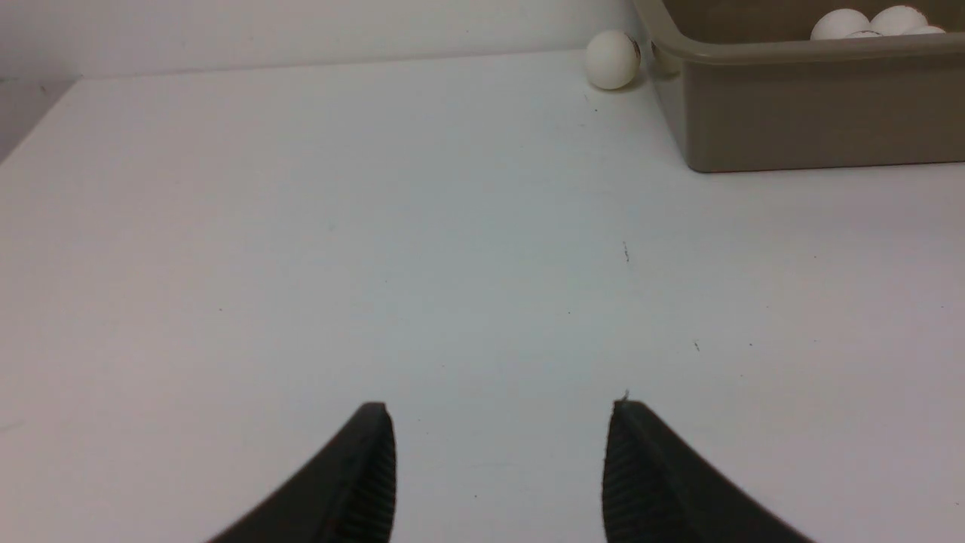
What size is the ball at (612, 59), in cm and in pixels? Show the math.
True span ≈ 4.1 cm
Edge pixels: (612, 30), (612, 89)
Span in pixels = 89 - 30 = 59 px
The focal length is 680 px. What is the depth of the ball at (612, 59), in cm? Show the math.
Depth = focal length · true span / span in pixels = 680 · 4.1 / 59 = 47.3 cm
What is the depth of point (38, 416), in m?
0.306
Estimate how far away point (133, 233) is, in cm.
40.8
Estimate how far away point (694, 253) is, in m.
0.370
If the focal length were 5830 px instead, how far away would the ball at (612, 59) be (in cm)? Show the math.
Depth = focal length · true span / span in pixels = 5830 · 4.1 / 59 = 405.1 cm
